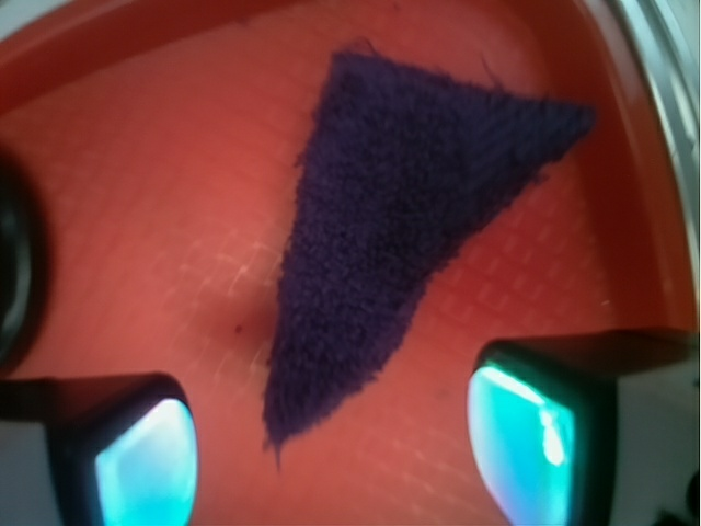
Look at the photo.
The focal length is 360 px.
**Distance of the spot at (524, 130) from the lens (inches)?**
4.1 inches.

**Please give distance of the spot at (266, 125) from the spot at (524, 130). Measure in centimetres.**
7.8 centimetres.

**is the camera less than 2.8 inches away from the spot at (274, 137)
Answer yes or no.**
No.

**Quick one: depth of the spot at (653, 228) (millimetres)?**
99 millimetres.

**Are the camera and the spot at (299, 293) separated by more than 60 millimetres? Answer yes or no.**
Yes.

